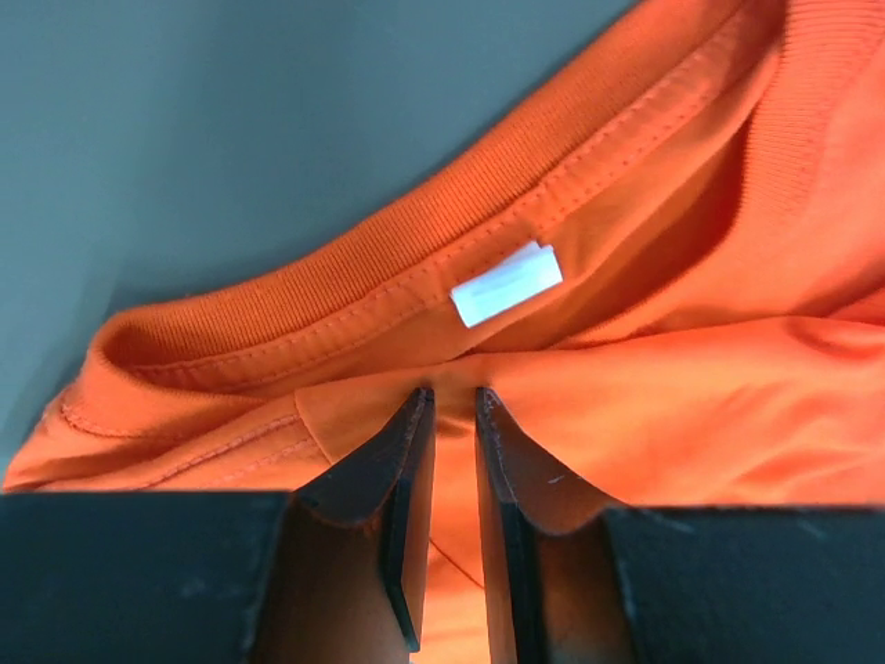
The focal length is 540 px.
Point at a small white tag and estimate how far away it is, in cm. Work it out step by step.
Position in the image: (530, 270)
Opposite edges: (458, 309), (555, 257)
Apparent size = √((555 − 458)² + (309 − 257)²) = 110 px
Physical size ≈ 2.7 cm
Distance from the camera = focal length × physical size ÷ apparent size = 540 × 2.7 ÷ 110 = 13.3 cm
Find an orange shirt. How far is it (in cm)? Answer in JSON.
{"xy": [696, 166], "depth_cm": 12.4}
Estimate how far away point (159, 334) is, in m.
0.127
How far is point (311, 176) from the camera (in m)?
0.123
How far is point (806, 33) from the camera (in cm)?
10.6
